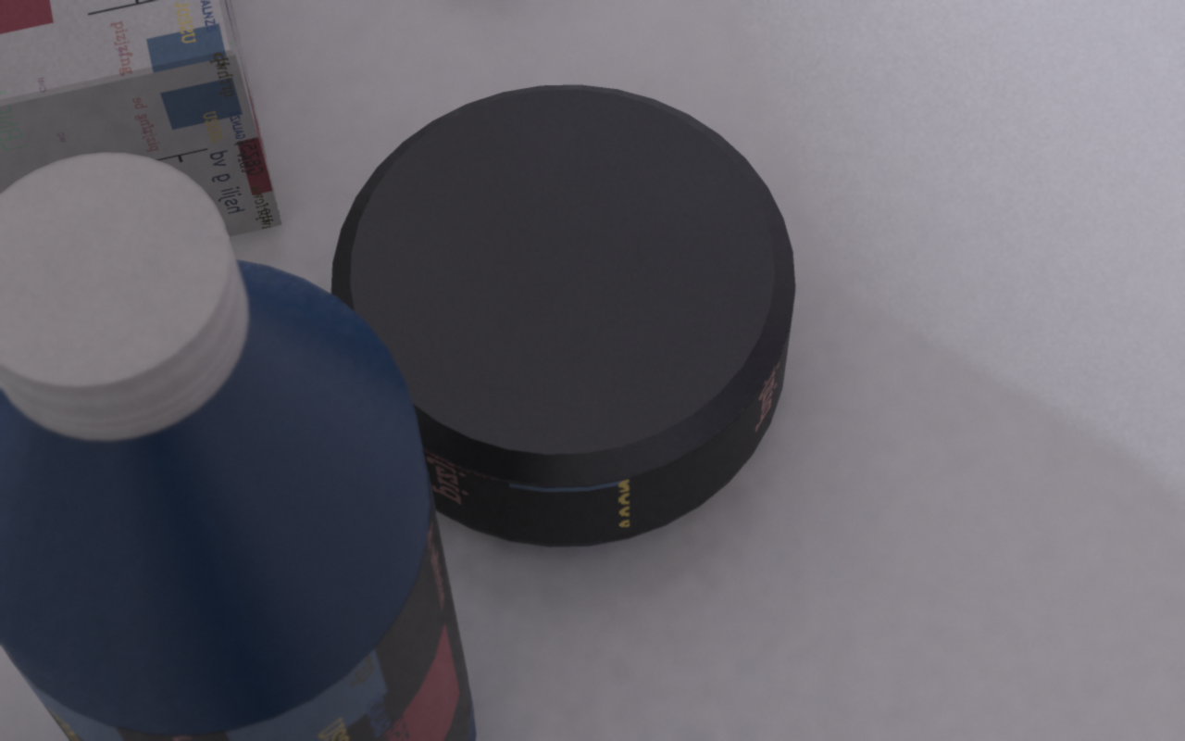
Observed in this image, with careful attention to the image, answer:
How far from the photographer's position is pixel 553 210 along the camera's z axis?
0.391m

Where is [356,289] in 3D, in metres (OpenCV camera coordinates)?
(-0.042, -0.015, 0.384)

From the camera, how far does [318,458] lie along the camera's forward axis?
0.261 m

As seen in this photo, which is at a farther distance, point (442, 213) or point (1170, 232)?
point (1170, 232)

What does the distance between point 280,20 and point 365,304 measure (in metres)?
0.101

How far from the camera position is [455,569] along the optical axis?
39.6 centimetres

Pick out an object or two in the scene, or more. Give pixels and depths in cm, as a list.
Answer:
- bottle (206, 483): 25.0 cm

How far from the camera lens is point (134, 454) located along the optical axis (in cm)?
24.5

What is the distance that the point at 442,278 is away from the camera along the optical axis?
0.385 metres

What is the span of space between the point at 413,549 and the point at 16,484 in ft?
0.178

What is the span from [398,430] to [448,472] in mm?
101

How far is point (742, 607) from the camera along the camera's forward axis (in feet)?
1.284

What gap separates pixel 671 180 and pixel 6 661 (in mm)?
150

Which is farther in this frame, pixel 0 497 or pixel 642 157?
pixel 642 157

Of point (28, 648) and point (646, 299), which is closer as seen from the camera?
point (28, 648)

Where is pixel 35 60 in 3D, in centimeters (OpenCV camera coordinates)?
(-9.9, -5.5, 38.0)

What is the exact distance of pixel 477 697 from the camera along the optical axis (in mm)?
384

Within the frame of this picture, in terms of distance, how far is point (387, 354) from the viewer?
11.23 inches
